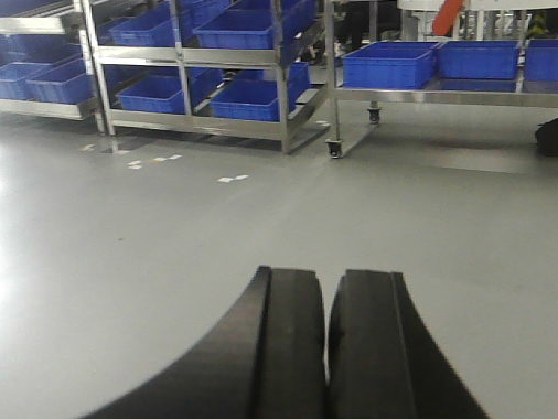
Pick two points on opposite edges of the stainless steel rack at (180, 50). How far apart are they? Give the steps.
Physical size ≈ 124.1 cm
Edge pixels: (92, 50), (302, 50)
Size in pixels = 302 − 92 = 210 px
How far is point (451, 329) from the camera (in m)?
1.53
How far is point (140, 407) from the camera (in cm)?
6.9
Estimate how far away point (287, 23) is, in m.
2.88
